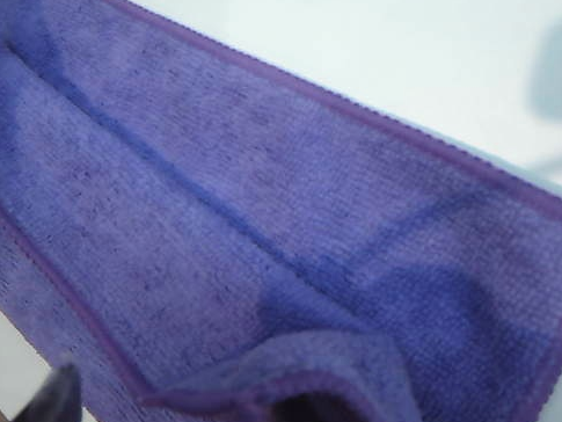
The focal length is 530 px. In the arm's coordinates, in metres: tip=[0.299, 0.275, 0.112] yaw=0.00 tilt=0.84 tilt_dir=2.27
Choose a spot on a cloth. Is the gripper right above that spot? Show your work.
Cloth: pixel (233, 232)
Going straight down, the gripper lands at: (329, 306)
Gap right in the image: about -0.033 m
Gap up in the image: about 0.018 m
Image right, in the arm's axes = (cos(yaw), sin(yaw)) = (cos(0.00), sin(0.00)) = (1.000, 0.000)
Image up, in the arm's axes = (-sin(yaw), cos(yaw)) = (0.000, 1.000)
Move = gap right * image right + gap up * image up = -0.033 * (1.000, 0.000) + 0.018 * (0.000, 1.000) = (-0.033, 0.018) m
Target = tip + move = (0.299, 0.275) + (-0.033, 0.018) = (0.266, 0.293) m
Distance to move = sqrt((-0.033)^2 + 0.018^2) = 0.038 m
Lined up (within 0.02 m)? 0.038 >= 0.02, so no
